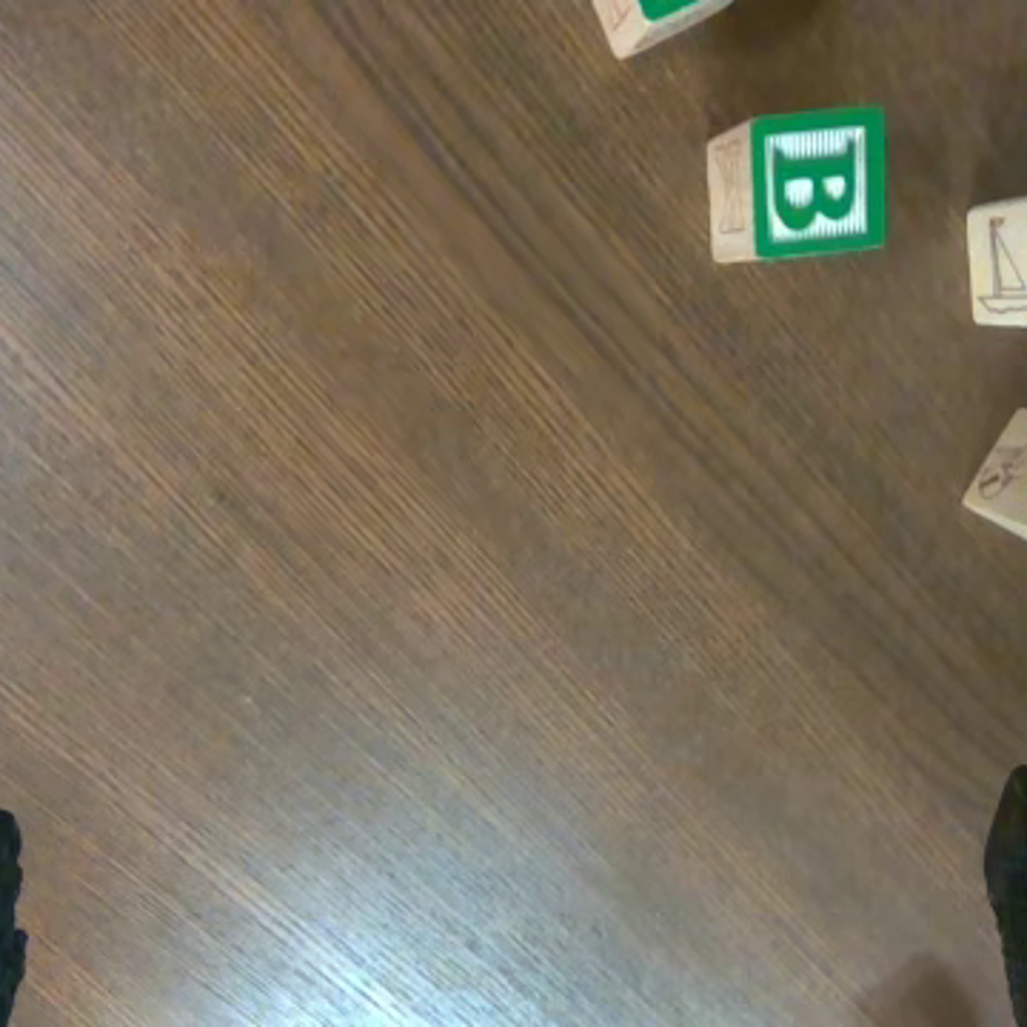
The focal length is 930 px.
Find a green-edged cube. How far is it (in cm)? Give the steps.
Position in the image: (800, 161)
Edge pixels: (711, 190), (882, 179)
Apparent size = √((882 − 711)² + (190 − 179)²) = 171 px
True size ≈ 3.8 cm
Depth = focal length × true size / apparent size = 930 × 3.8 / 171 = 20.7 cm
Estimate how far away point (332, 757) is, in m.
0.26
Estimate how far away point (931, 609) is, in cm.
26.0
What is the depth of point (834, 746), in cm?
26.8
